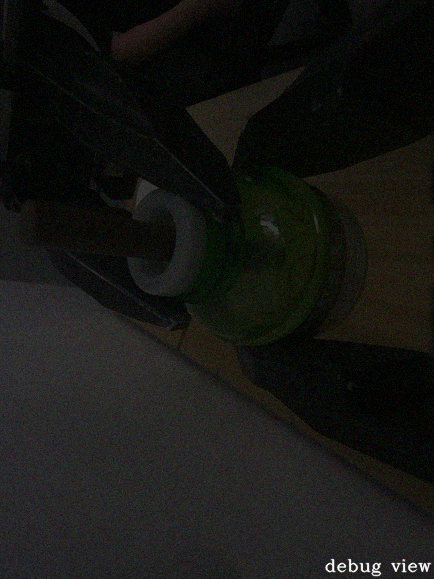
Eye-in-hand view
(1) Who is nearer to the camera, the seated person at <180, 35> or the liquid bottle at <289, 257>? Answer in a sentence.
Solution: Of the seated person at <180, 35> and the liquid bottle at <289, 257>, nearest the camera position is the liquid bottle.
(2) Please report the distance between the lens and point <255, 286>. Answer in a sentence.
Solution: Point <255, 286> has a depth from the camera of 70 mm.
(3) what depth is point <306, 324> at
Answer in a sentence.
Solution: Relative to the camera, point <306, 324> sits at a depth of 74 mm.
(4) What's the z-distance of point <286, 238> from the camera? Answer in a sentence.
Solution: The camera is separated from point <286, 238> by 69 mm.
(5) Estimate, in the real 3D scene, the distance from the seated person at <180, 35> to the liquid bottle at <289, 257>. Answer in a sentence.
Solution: In the real scene, the seated person at <180, 35> and the liquid bottle at <289, 257> are separated by 962 mm, point to point.
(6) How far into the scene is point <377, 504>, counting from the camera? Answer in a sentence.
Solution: The distance from the camera to point <377, 504> is 215 mm.
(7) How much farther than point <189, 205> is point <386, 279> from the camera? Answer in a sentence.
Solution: The extra depth of point <386, 279> over point <189, 205> is 165 mm.
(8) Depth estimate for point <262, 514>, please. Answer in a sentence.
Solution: In this image, the depth of point <262, 514> is roughly 190 mm.
